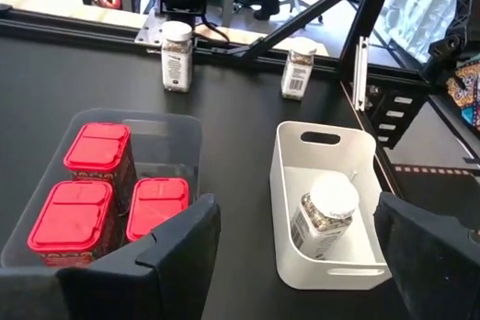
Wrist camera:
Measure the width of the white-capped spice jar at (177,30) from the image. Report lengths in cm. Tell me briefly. 5 centimeters
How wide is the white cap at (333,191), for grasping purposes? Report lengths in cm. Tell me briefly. Somewhere near 5 centimeters.
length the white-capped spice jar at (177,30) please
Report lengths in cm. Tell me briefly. Maybe 11 centimeters.
